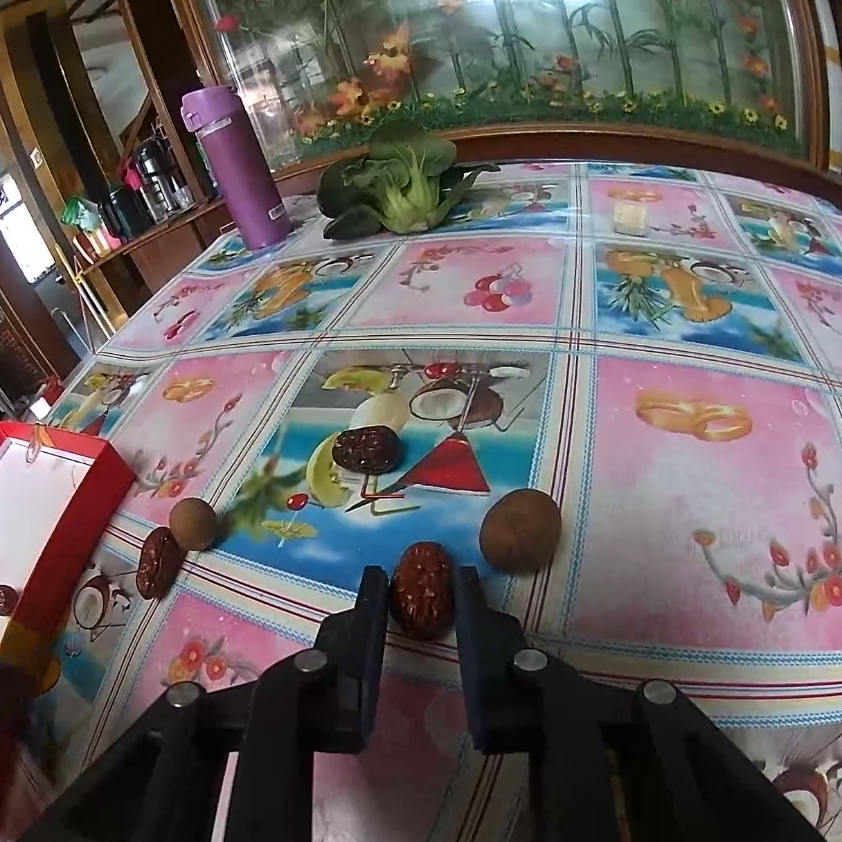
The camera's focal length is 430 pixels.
Operator: If a robot misplaced the round brown fruit near (521, 530) onto the darker date near (366, 450)'s location, which direction in the image fixes it, right or left?
A: left
B: right
Robot: B
Operator: In a Cartesian frame with y pointing up over the image, would subtracting the y of the darker date near (366, 450) from the y of the wrinkled red date near (422, 588) give a negative or positive number?
A: positive
B: negative
Robot: B
Operator: To approach the darker date near (366, 450) from the side away from the round brown fruit near (521, 530), do I come in from the right or left, in the camera view?
A: right
B: left
Robot: B
